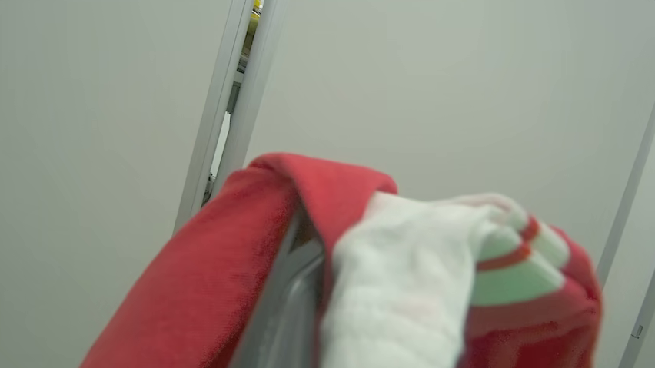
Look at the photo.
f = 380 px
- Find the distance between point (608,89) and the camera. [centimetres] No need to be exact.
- Its depth is about 90 cm.
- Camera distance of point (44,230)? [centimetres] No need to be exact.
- I'd say 51 cm.
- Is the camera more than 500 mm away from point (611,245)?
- yep
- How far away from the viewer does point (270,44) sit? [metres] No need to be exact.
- Close to 0.57 m.
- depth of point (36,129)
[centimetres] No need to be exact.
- 48 cm, roughly.
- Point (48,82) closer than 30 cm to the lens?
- nope
